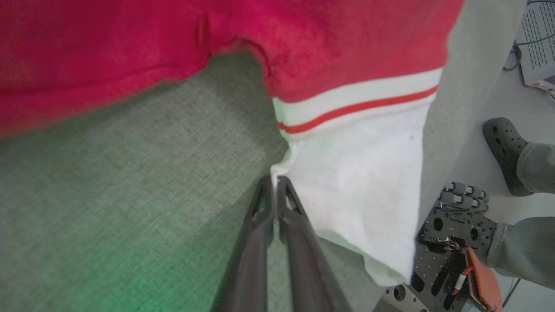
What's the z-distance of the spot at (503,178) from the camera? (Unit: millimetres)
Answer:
Around 647mm
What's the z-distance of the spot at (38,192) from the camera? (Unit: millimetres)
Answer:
Around 67mm
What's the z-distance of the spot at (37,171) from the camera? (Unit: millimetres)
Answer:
Around 67mm
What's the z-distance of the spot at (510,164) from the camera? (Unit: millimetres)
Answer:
Around 633mm
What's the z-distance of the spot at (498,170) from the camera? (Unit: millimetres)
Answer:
Around 652mm
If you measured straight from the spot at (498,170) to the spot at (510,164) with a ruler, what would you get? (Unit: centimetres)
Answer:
Around 3.5cm
